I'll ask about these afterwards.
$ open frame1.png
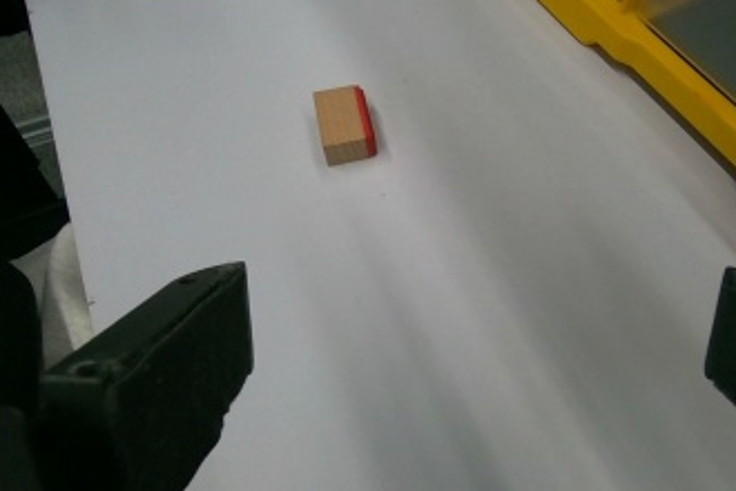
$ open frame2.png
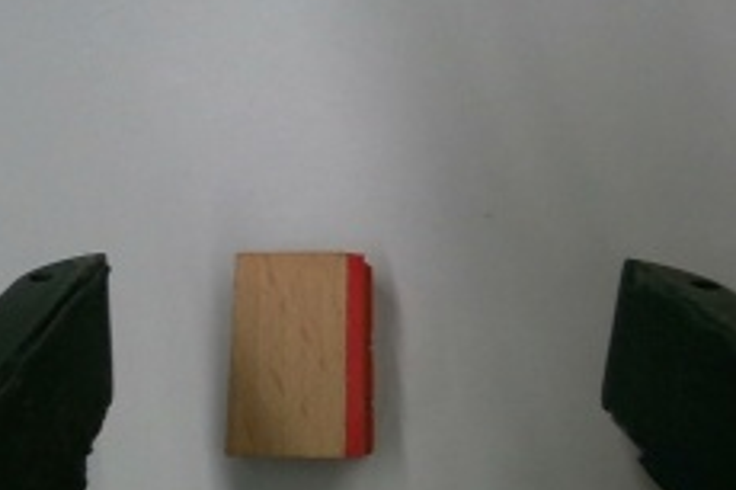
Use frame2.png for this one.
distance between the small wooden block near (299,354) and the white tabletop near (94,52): 0.09 m.
